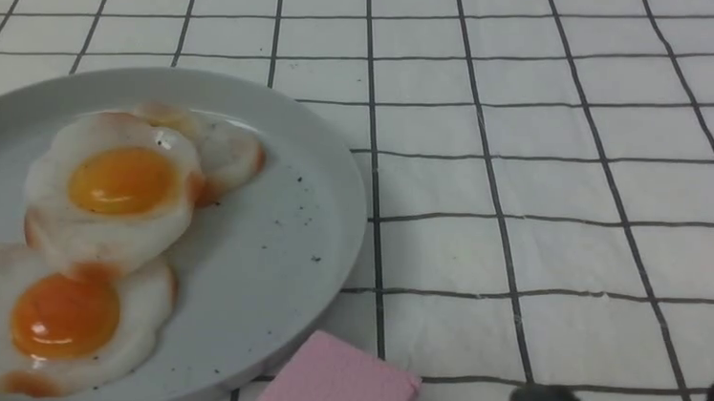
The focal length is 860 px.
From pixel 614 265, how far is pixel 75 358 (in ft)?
0.64

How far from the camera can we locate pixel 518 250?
12.99 inches

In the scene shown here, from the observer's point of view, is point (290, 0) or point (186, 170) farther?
point (290, 0)

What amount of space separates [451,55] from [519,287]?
158 mm

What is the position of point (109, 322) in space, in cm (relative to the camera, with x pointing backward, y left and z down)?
(-28.6, 8.4, 4.1)

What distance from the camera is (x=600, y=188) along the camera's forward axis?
0.36m

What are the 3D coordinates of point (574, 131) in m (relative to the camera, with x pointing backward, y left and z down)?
(-0.388, -0.094, -0.030)

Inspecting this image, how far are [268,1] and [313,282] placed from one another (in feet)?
0.71

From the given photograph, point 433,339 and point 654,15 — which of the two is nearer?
point 433,339

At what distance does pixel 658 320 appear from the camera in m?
0.30

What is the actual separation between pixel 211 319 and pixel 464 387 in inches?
3.49

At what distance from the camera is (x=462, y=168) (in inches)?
14.42

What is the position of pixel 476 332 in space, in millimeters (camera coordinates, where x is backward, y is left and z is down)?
(-298, -41, 45)

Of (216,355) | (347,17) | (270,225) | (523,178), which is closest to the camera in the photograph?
(216,355)

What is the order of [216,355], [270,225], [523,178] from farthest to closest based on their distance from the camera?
[523,178] > [270,225] > [216,355]

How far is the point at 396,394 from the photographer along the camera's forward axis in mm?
233

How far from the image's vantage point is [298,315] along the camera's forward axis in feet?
0.98

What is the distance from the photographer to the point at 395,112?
1.305ft

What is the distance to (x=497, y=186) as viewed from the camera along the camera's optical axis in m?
0.36

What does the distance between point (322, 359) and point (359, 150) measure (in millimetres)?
149

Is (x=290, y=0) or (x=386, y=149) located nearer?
(x=386, y=149)

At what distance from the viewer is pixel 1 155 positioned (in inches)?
14.22

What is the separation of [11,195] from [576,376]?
0.23 meters
